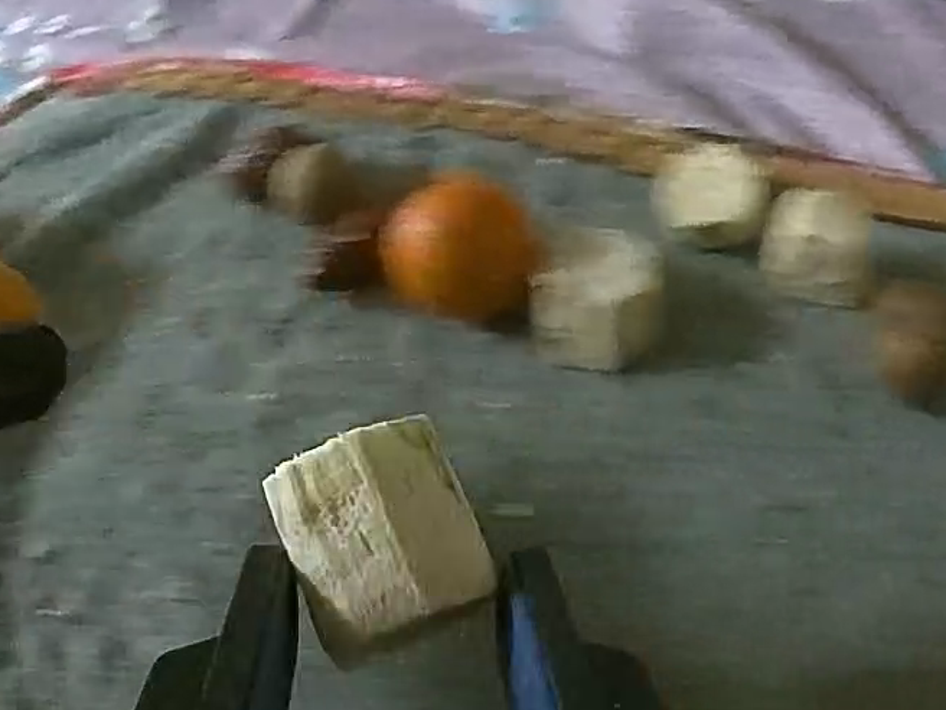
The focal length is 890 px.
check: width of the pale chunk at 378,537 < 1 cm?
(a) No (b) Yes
(a)
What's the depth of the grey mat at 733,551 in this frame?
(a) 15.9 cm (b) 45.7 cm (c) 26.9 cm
(a)
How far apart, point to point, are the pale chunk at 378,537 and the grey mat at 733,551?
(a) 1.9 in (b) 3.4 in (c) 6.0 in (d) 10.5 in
(b)
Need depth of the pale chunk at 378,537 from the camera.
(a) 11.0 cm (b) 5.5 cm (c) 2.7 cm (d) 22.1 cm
(a)
